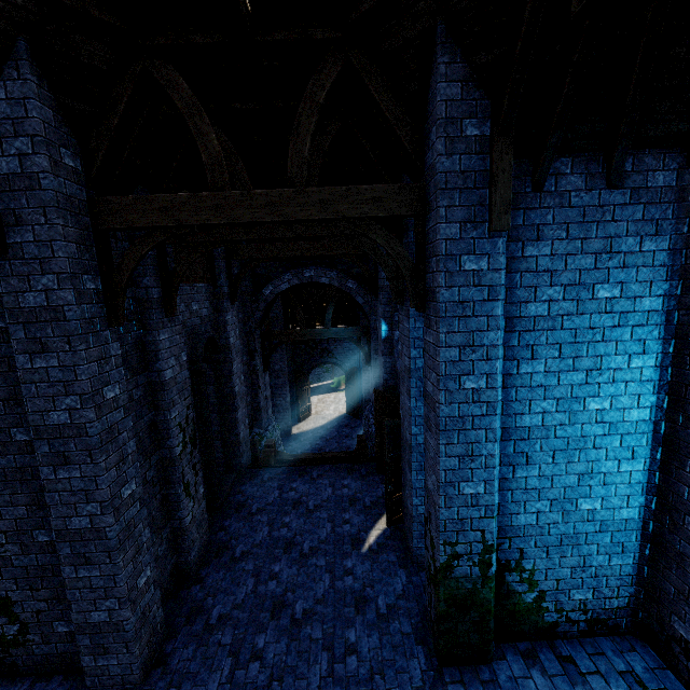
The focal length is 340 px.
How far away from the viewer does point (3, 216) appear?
3.95 metres

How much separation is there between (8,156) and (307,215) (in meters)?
3.36

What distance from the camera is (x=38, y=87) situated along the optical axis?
12.5ft

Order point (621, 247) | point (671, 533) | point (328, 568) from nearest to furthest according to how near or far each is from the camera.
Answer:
point (621, 247)
point (671, 533)
point (328, 568)

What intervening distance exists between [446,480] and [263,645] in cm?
420

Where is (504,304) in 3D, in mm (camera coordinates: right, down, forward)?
(2094, -532, 4543)

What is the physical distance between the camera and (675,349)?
4.63 m

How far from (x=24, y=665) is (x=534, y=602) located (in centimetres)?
797

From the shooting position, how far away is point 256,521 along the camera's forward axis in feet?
28.3

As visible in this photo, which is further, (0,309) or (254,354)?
(254,354)

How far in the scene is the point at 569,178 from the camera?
4293 millimetres

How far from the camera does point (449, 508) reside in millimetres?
4719

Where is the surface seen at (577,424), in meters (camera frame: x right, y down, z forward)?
(3.27, 1.12, 4.86)

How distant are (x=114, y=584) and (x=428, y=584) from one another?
4.65 metres

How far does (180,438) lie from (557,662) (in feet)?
23.7

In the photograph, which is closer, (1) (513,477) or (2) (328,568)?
(1) (513,477)

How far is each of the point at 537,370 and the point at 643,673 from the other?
471 centimetres

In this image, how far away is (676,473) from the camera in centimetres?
474

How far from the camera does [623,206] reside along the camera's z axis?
4.36 m

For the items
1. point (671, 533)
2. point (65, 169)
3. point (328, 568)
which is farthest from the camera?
point (328, 568)

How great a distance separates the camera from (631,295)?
456cm

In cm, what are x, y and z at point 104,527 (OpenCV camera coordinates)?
(-325, 246, 465)

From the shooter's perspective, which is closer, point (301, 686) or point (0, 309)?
point (0, 309)
